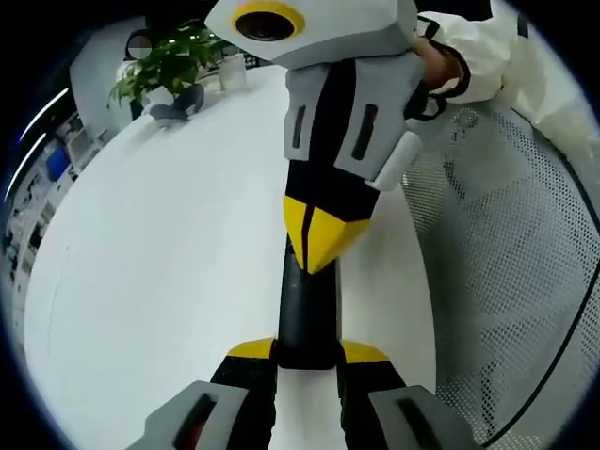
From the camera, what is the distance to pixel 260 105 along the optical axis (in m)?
0.405

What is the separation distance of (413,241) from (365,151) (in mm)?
122

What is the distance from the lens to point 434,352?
0.102 m

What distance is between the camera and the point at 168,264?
161 millimetres

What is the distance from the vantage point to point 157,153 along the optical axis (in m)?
0.312

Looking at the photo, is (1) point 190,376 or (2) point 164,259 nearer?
(1) point 190,376

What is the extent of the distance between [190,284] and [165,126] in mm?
527

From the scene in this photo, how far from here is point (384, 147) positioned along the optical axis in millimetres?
74

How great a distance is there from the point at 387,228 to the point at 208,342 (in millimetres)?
183

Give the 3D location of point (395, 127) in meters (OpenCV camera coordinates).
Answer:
(0.038, -0.041, 0.068)

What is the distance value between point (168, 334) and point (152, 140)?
486mm

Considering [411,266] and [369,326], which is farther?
[411,266]

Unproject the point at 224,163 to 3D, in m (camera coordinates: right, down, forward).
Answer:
(-0.104, -0.086, 0.253)

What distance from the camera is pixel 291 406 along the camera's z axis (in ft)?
0.296

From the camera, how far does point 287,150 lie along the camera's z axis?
0.393ft

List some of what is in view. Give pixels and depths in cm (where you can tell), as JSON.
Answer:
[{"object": "white table", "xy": [158, 262], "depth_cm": 16.2}, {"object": "white mesh chair", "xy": [507, 262]}, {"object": "slim black remote control", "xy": [304, 310], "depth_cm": 11.3}, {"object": "potted plant", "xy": [168, 60]}]

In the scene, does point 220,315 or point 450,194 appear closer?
point 220,315

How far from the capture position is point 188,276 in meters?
0.153
